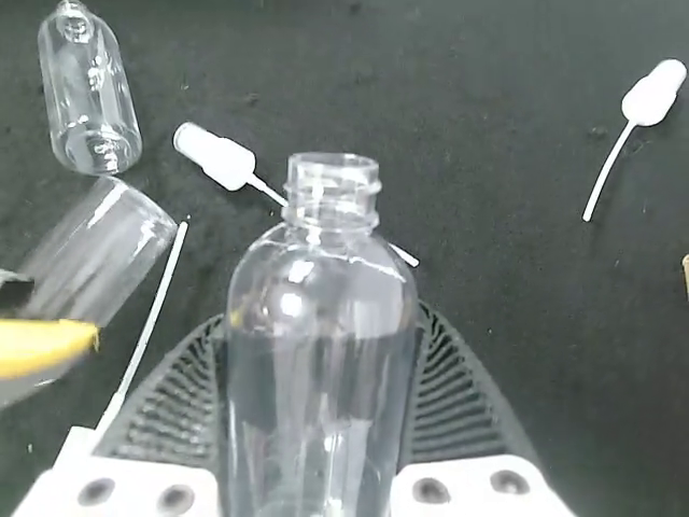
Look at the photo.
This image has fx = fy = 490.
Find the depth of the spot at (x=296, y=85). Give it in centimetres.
28.4 cm
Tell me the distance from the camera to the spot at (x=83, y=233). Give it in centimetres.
21.8 cm
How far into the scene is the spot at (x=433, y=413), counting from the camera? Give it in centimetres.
9.3 cm
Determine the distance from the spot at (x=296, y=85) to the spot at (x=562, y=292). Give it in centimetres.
18.2 cm
